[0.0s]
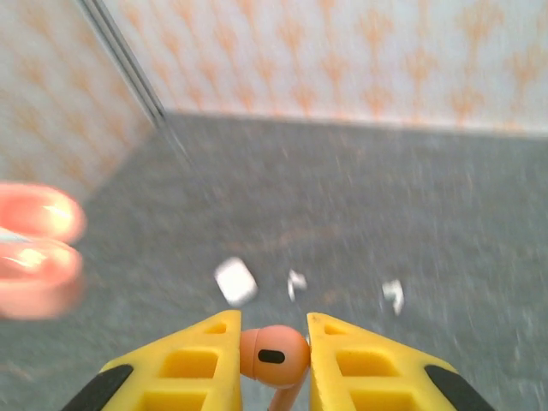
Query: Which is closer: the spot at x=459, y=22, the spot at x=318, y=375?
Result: The spot at x=318, y=375
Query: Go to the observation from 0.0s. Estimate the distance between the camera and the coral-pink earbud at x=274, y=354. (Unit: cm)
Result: About 8.0 cm
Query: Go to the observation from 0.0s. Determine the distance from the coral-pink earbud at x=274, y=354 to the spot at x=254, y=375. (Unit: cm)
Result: About 0.7 cm
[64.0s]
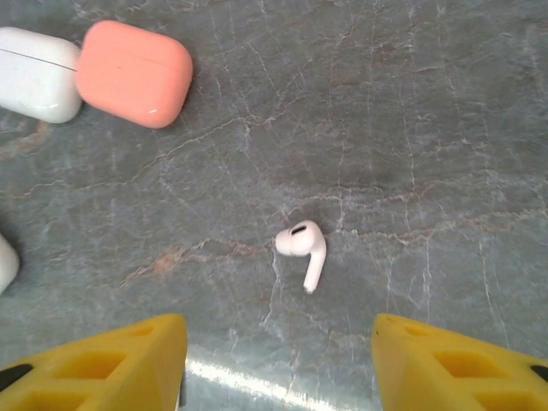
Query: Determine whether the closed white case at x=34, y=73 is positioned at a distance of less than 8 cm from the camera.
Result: Nope
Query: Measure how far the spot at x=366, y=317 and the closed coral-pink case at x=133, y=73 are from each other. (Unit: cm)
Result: About 16.0 cm
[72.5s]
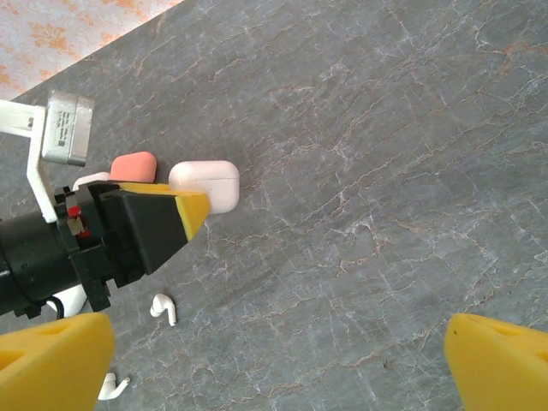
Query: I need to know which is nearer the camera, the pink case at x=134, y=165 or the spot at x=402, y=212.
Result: The spot at x=402, y=212
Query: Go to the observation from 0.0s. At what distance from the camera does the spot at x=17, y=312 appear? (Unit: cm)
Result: About 12.6 cm
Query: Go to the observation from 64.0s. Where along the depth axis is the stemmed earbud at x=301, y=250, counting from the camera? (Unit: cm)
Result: About 15.0 cm
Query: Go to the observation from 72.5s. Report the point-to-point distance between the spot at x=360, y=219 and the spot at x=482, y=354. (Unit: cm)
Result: About 19.6 cm
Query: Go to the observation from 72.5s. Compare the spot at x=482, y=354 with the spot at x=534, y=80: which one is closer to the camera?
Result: The spot at x=482, y=354
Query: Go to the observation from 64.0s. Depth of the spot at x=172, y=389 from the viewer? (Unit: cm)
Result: About 8.3 cm
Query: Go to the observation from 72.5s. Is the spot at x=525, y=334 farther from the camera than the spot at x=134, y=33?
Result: Nope
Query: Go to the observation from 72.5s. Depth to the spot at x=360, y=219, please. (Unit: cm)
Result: About 27.1 cm
